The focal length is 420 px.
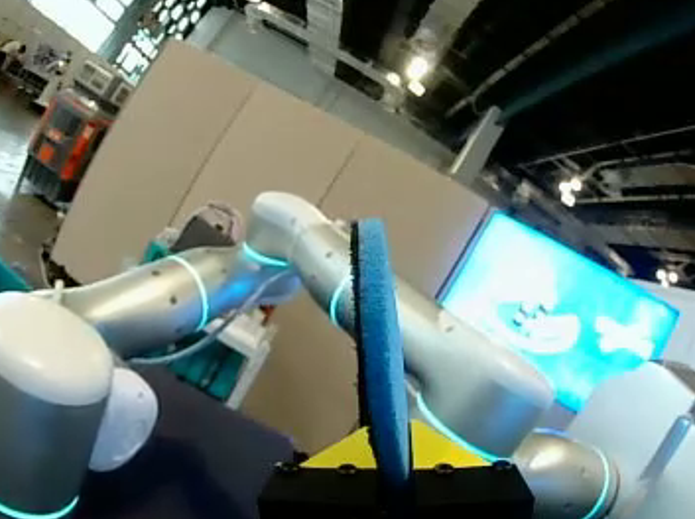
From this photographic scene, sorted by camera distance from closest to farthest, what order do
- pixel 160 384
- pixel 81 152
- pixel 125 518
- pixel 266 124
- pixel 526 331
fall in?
pixel 125 518, pixel 160 384, pixel 526 331, pixel 266 124, pixel 81 152

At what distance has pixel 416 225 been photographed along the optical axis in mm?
2217

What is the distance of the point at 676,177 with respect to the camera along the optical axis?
4.592m

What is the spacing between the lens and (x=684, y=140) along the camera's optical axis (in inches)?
159.34

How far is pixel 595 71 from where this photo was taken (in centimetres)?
402.4

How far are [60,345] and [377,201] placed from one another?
211.3 centimetres

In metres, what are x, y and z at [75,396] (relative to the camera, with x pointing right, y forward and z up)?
(-0.145, 0.176, -0.070)

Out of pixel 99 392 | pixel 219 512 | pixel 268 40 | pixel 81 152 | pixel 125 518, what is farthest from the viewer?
pixel 268 40

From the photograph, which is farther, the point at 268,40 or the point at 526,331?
the point at 268,40

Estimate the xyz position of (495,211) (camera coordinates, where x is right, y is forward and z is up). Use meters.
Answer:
(0.728, 1.967, 0.242)

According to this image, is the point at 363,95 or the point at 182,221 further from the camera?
the point at 363,95

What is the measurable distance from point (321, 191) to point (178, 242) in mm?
843

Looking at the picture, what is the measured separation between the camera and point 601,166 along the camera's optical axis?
5.711 metres

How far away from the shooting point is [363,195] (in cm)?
225.5

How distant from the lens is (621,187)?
5.750m

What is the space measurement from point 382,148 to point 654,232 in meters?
5.831

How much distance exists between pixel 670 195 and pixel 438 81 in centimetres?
438.3

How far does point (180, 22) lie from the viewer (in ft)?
22.892

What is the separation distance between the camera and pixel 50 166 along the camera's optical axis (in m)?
3.433

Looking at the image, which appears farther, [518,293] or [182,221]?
[182,221]

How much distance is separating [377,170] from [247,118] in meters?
0.847

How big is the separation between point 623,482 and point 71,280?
122.17 inches

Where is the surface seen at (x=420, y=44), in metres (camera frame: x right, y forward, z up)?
(1.067, 5.904, 3.424)
